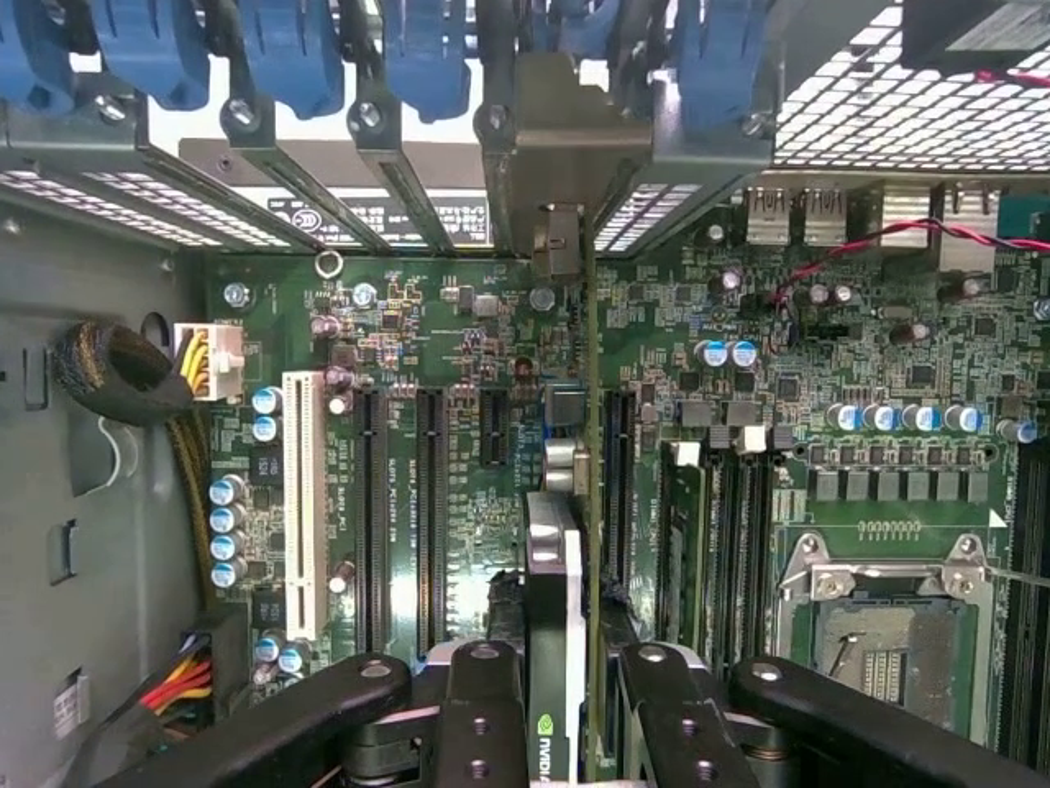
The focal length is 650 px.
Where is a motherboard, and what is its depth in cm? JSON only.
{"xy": [808, 452], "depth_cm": 21.8}
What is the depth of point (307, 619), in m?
0.205
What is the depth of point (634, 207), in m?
0.137
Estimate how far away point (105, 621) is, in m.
0.172
